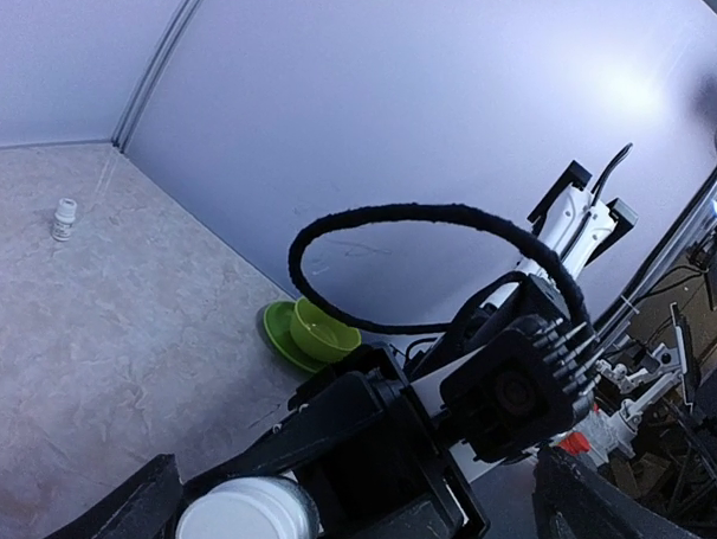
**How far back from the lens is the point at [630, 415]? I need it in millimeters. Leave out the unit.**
1072

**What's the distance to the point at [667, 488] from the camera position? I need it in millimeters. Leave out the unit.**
2443

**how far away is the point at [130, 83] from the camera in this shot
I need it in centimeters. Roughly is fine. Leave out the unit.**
73

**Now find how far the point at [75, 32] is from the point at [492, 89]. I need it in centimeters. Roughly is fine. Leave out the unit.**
72

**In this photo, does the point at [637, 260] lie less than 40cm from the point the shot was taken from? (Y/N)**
N.

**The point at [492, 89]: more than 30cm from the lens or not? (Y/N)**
Y.

